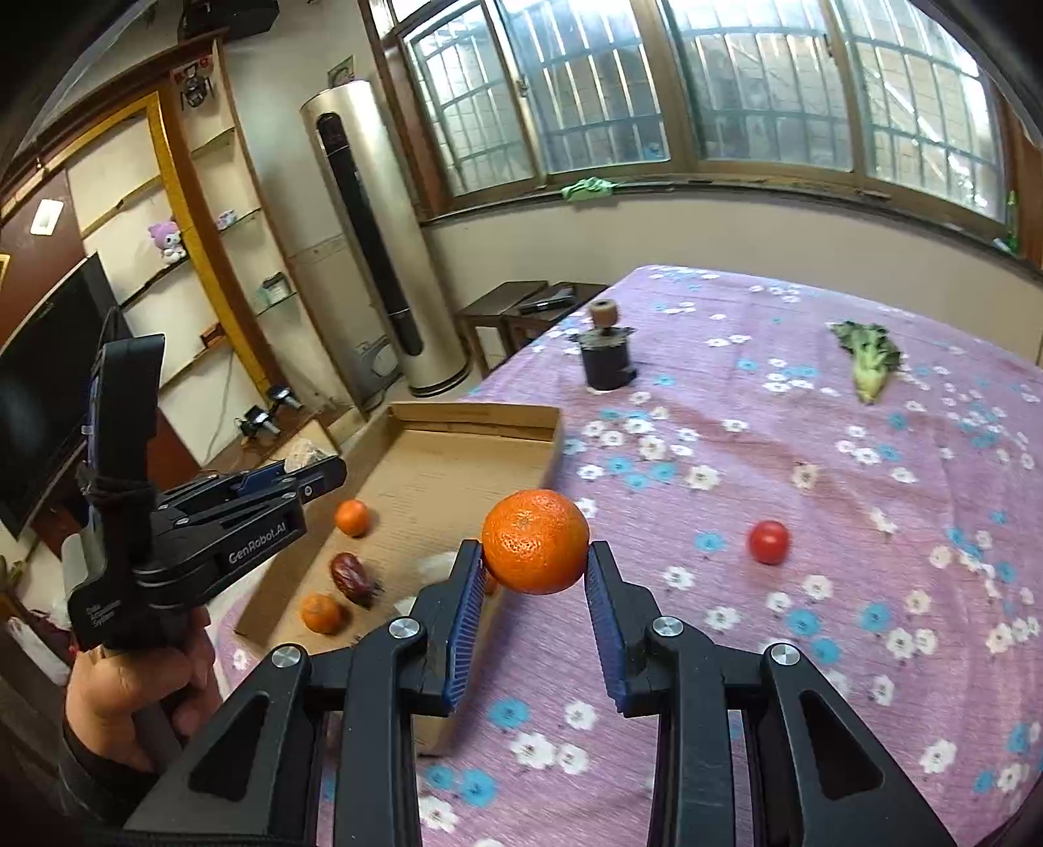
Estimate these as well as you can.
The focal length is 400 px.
If the red tomato seen at (768, 541) were shoved straight away from the orange seen at (536, 541), which way would it slide in the camera's view, right or left? Answer: Right
Suppose the red tomato seen at (768, 541) gets towed away from the orange seen at (536, 541). Which side of the red tomato seen at (768, 541) is at the front, left or right? Answer: Right
If two balls were rolled at equal speed straight from the camera, one to the orange seen at (536, 541) and one to the red tomato seen at (768, 541), which object would be hit first, the orange seen at (536, 541) or the red tomato seen at (768, 541)? Answer: The orange
